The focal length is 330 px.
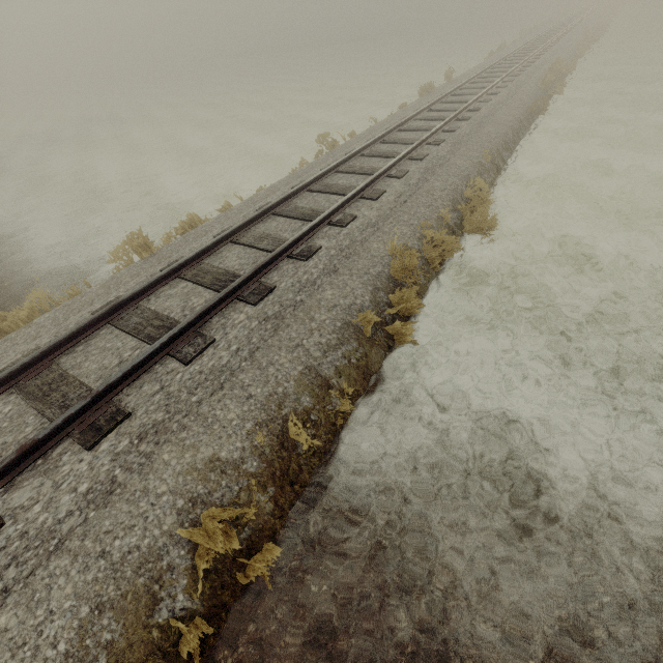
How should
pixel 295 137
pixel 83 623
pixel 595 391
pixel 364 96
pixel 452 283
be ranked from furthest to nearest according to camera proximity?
1. pixel 364 96
2. pixel 295 137
3. pixel 452 283
4. pixel 595 391
5. pixel 83 623

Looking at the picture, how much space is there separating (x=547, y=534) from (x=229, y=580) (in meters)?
3.21

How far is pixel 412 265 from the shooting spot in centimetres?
554

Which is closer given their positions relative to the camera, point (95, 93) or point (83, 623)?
point (83, 623)

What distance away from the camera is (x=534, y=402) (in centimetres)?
452

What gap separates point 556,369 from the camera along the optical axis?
16.1ft

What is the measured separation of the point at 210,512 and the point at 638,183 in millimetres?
13233

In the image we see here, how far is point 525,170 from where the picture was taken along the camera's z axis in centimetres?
1099

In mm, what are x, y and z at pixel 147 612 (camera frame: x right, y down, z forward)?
(-1582, 2419, 2852)

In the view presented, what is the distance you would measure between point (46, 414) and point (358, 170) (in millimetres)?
8624

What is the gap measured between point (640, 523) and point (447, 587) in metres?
2.11

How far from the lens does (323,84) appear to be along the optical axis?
1214 inches

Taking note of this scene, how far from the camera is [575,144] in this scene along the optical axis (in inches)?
492

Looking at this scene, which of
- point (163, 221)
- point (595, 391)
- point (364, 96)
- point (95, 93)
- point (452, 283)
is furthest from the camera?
point (95, 93)

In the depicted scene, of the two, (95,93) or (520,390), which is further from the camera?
(95,93)

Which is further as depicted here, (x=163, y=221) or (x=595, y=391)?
(x=163, y=221)

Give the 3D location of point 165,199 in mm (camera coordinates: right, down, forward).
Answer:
(-6136, -4875, 12234)

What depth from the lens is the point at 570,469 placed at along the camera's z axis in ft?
12.5

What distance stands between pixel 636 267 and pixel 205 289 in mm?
8343

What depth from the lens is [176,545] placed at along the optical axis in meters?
3.15
